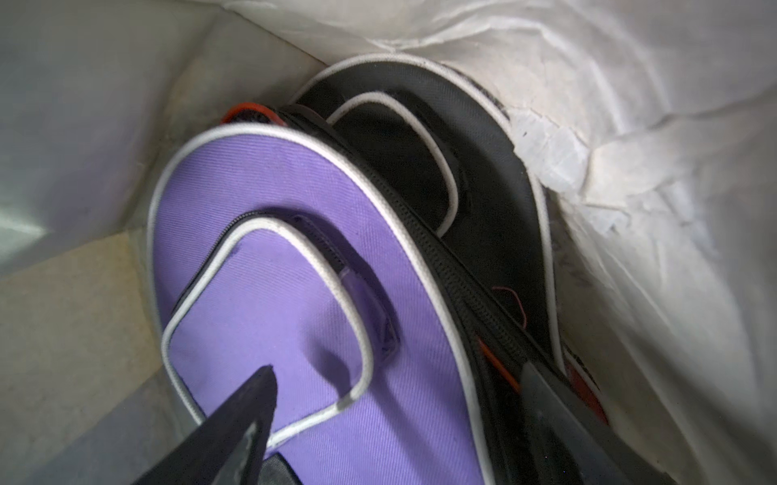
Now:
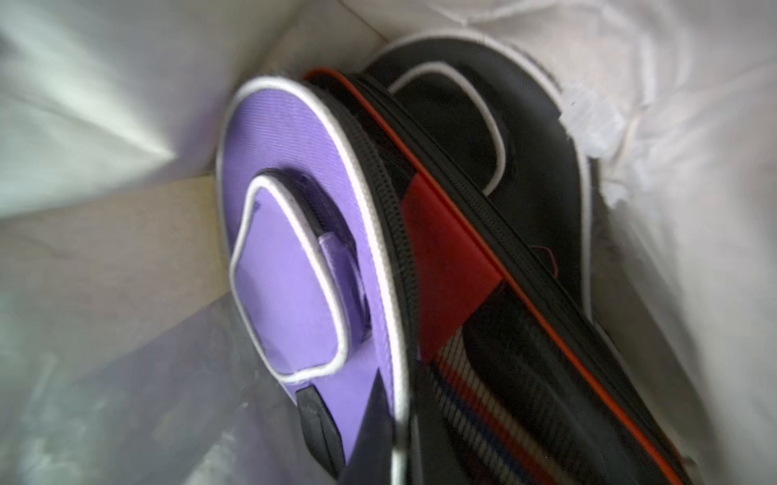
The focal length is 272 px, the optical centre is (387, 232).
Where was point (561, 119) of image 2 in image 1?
[516, 151]
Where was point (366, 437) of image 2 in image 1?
on the gripper
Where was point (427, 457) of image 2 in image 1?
on the gripper
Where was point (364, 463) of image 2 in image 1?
on the gripper
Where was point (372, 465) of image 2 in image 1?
on the gripper
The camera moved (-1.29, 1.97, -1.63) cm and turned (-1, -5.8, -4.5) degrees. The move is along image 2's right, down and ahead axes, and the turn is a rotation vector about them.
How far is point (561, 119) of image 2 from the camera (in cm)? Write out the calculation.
In image 1: (516, 151)
Lens distortion: small
With the camera's turn undone = (516, 151) rotated by (1, 5.8, 4.5) degrees = (559, 153)
Disparity in y = 153 - 119 = 34 px
Pixels from centre = 153 - 232 = -79 px
Depth = (focal length × move down - pixels from centre × move ahead) / disparity = (272 × 1.97 - (-79) × (-1.63)) / 34 = (535.84 - 128.77) / 34 = 407.07 / 34 = 12.0 cm
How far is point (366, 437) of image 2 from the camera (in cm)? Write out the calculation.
In image 1: it moves with the camera, so can't triangulate
Depth by eye ≈ 6.9 cm
